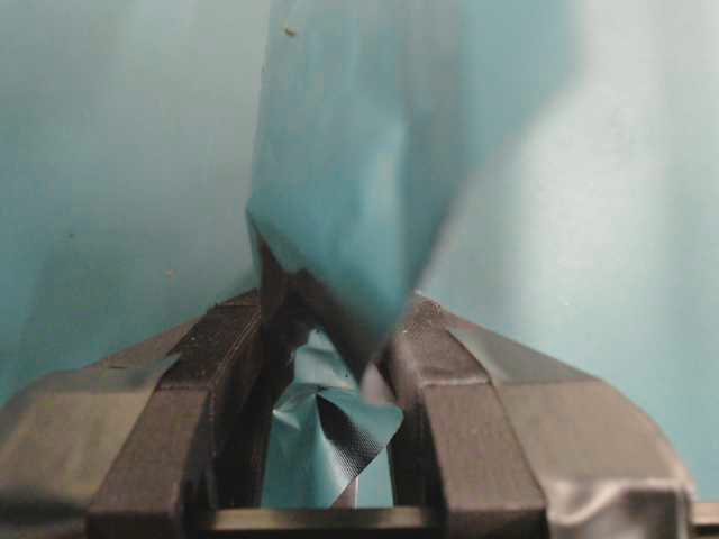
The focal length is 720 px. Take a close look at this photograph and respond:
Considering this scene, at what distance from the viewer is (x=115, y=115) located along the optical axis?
15.2 cm

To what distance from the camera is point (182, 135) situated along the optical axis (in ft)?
0.50

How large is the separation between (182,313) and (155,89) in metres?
0.05

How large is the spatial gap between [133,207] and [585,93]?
0.11 metres

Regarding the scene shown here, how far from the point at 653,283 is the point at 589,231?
0.060ft

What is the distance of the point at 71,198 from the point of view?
149 millimetres

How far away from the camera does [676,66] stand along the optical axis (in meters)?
0.17

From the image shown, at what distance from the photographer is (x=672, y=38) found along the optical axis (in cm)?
17.2

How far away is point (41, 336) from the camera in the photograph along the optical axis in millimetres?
145

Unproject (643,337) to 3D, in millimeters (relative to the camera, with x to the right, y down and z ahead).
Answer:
(65, 16, 157)

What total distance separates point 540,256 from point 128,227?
8.9 cm

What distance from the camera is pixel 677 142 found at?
166 millimetres

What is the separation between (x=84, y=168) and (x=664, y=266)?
12.8 centimetres

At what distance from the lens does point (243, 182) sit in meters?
0.15

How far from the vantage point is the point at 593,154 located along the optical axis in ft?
0.54

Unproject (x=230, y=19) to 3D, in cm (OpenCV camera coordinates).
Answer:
(-2.6, -5.4, 15.8)

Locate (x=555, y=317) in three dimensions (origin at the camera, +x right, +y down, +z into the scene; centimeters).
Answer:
(4.6, 1.1, 15.7)

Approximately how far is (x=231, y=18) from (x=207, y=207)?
4.3 centimetres
